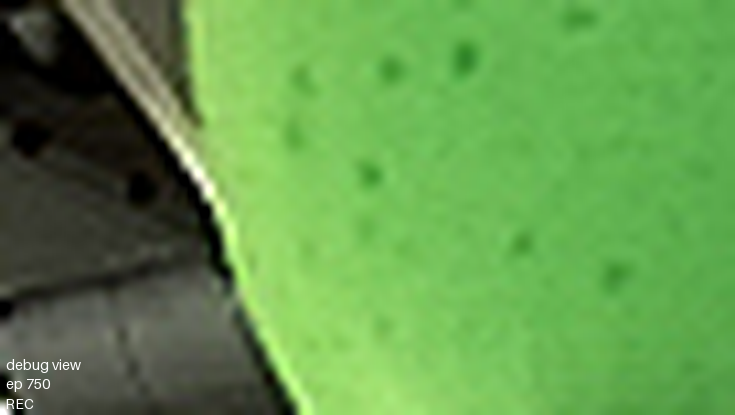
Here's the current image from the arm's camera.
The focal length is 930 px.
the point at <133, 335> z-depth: 31.7 centimeters
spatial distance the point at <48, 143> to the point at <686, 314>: 21.9 centimeters
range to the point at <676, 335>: 5.9 centimeters
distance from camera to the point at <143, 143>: 26.3 centimeters
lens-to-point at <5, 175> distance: 25.7 centimeters
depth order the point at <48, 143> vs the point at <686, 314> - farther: The point at <48, 143>
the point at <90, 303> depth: 32.7 centimeters
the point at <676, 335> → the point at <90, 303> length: 29.0 centimeters
